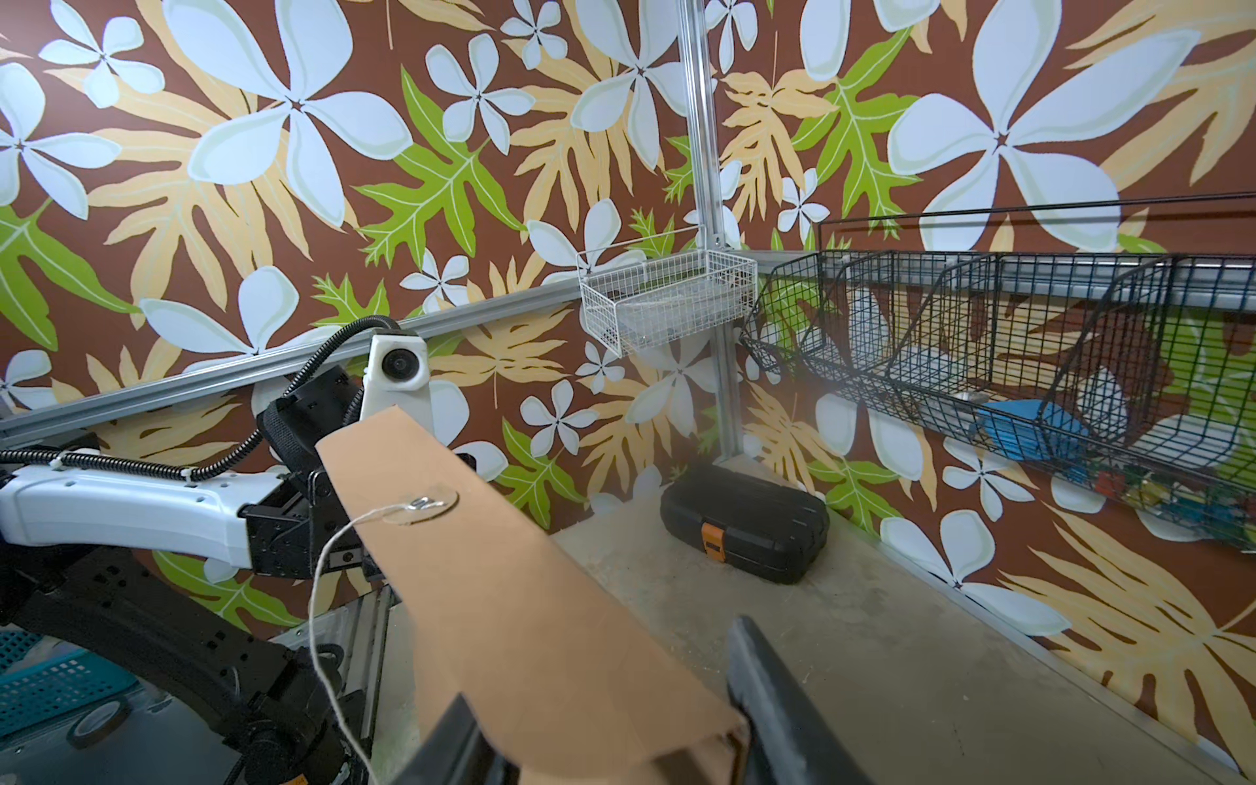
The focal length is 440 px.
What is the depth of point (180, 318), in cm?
57.3
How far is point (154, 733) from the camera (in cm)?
59.4
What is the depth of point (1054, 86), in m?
0.368
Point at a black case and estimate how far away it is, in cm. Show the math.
Pixel: (765, 521)
Edges: (665, 490), (821, 548)
Apparent size = √((821 - 665)² + (548 - 490)²) = 166 px
Physical size ≈ 25.1 cm
Depth = focal length × physical size / apparent size = 440 × 25.1 / 166 = 66.5 cm
